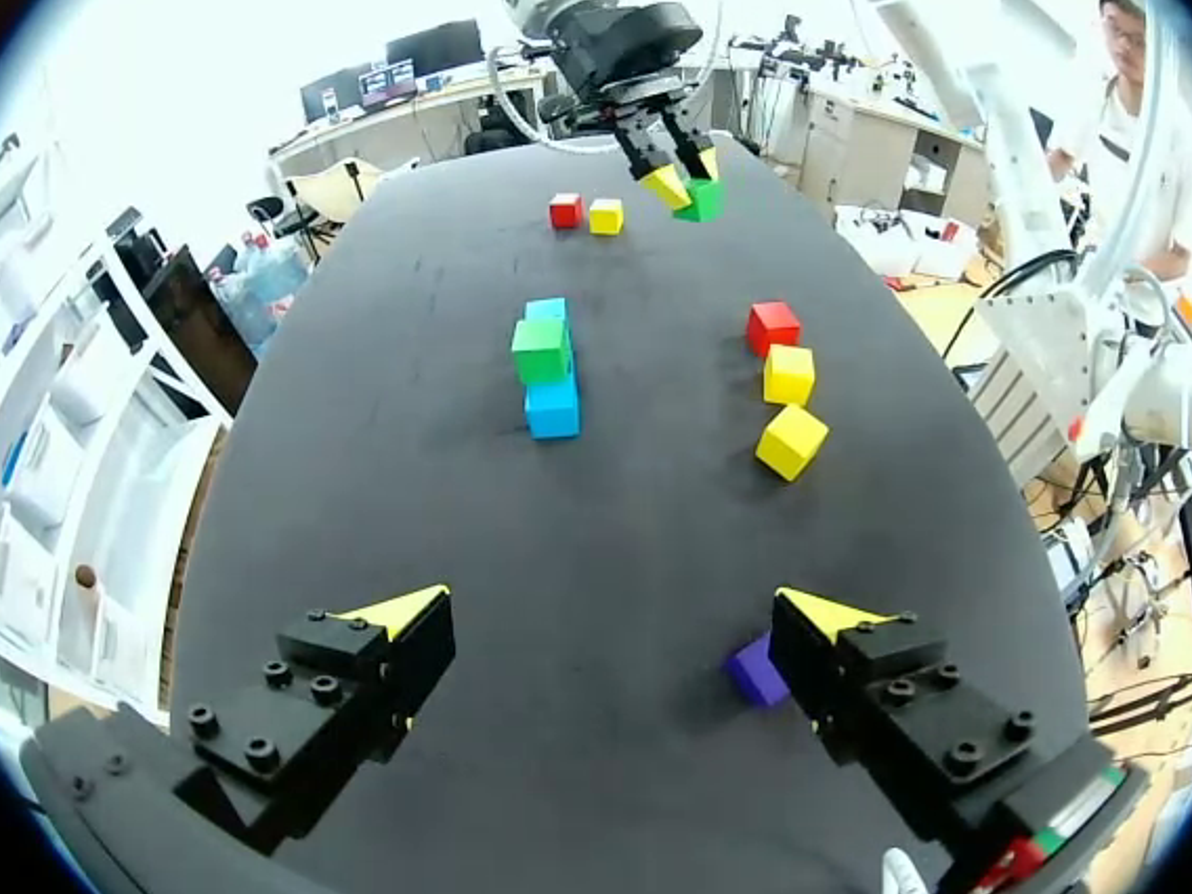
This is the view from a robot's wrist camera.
Is the green cube at column 540, row 345 under 0.08 m across? Answer yes or no.
yes
With respect to the purple cube at column 750, row 666, is the green cube at column 540, row 345 on the right or the left as seen in the photo?
left
To end up at the purple cube at column 750, row 666, does the green cube at column 540, row 345 have to move farther from the camera or closer to it?
closer
Starting at the gripped yellow cube at column 605, row 213 in the picture, would you move down or up to reach the purple cube at column 750, row 666?
down
vertically in the picture, does the purple cube at column 750, row 666 go down or up to reach the green cube at column 540, row 345?
up
i need to know: does the gripped yellow cube at column 605, row 213 go farther from the camera or closer to the camera when it's moved to the green cube at column 540, row 345?
closer
